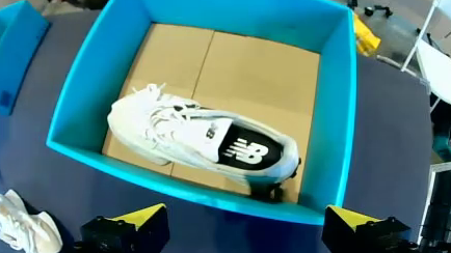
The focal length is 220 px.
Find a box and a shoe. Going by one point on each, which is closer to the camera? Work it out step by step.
Box: at (246, 8), depth ≈ 32.2 cm
Shoe: at (165, 128), depth ≈ 25.9 cm
Comparison: 25.9 < 32.2
Closer to the camera: shoe
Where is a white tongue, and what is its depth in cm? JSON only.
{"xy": [203, 134], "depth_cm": 24.3}
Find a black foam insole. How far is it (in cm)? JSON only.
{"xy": [246, 149], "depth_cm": 30.6}
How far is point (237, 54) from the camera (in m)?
0.387
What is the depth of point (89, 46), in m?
0.242
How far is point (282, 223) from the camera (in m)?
0.331
